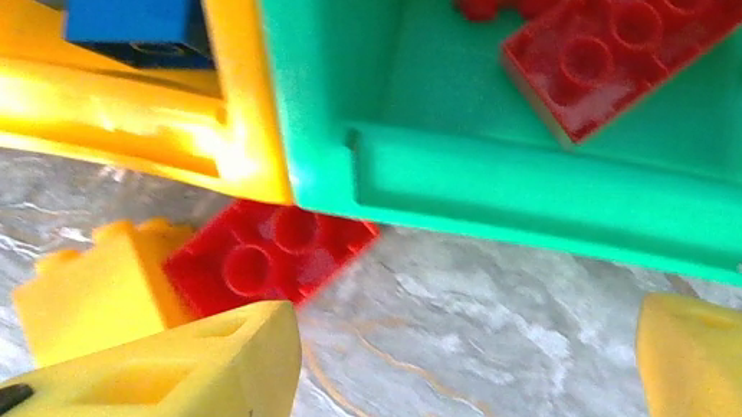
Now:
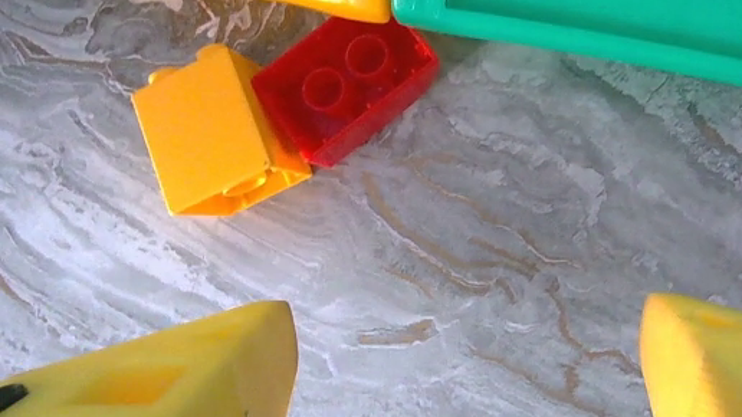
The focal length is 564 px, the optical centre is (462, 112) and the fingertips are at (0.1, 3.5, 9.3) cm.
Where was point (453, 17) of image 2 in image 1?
[369, 212]
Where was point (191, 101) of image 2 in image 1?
[85, 291]
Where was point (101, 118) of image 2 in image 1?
out of view
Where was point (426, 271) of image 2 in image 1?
out of view
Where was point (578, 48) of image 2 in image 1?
[517, 240]
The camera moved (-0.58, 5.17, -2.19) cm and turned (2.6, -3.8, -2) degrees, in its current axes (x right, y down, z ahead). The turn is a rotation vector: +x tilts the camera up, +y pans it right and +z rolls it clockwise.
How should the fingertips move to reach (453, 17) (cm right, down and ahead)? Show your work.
In image 1: (369, 212)
Lens distortion: small
With the camera's turn undone = (369, 212) rotated by (-2.6, 3.8, 2) degrees = (403, 235)
Shift in y = 235 - 17 = 218 px
Pixels from centre = 235 - 112 = 123 px
Depth = (focal length * move down - pixels from centre * move ahead) / shift = (564 * 5.17 - 123 * (-2.19)) / 218 = (2915.88 - (-269.37)) / 218 = 3185.25 / 218 = 14.6 cm
Right of the camera = (x - centre x) * depth / focal length = (453 - 462) * 14.6 / 564 = -0.2 cm
Down from the camera = (y - centre y) * depth / focal length = (17 - 112) * 14.6 / 564 = -2.5 cm
From the fingertips = (right, down, depth) - fingertips = (-0.2, -2.5, 14.6) - (0.1, 3.5, 9.3) = (-0.3, -6.0, 5.3) cm
Between the fingers? no
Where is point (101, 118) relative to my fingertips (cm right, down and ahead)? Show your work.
In image 1: out of view, so can't triangulate
Depth ≈ 19.5 cm
Right of the camera = (x - centre x) * depth / focal length = (101 - 462) * 19.5 / 564 = -12.5 cm
Down from the camera = (y - centre y) * depth / focal length = (118 - 112) * 19.5 / 564 = 0.2 cm
From the fingertips = (right, down, depth) - fingertips = (-12.5, 0.2, 19.5) - (0.1, 3.5, 9.3) = (-12.6, -3.3, 10.2) cm
Between the fingers? no
